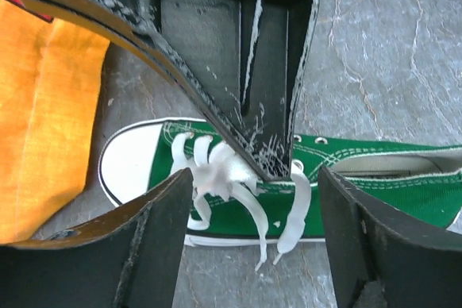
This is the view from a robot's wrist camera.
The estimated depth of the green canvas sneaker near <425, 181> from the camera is 0.17 m.
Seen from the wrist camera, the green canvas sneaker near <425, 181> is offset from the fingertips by 0.09 m to the right.
